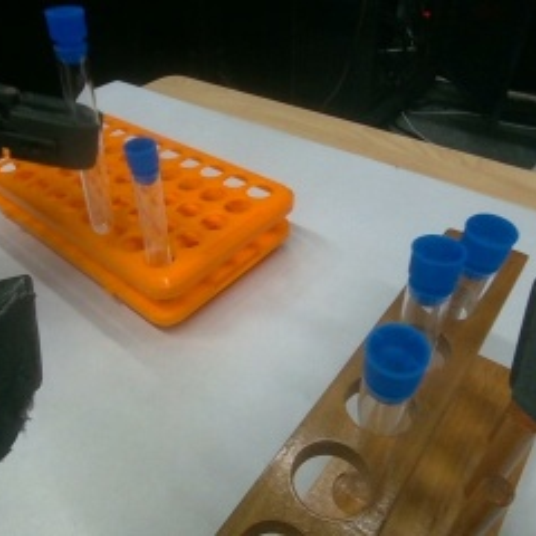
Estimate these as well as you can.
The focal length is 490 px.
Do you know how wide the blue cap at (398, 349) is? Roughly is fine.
around 15 mm
